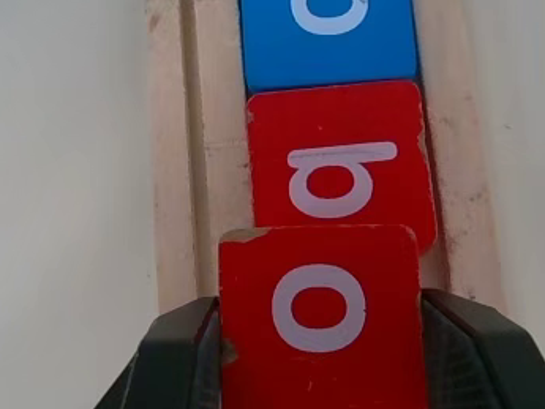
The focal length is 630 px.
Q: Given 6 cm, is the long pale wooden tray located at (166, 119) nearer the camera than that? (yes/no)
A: no
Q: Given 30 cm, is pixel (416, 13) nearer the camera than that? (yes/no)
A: yes
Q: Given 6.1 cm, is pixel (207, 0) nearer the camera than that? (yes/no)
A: no
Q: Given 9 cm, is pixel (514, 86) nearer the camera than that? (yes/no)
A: no
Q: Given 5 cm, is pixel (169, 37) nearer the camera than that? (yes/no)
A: no
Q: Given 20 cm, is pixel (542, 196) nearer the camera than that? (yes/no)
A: yes
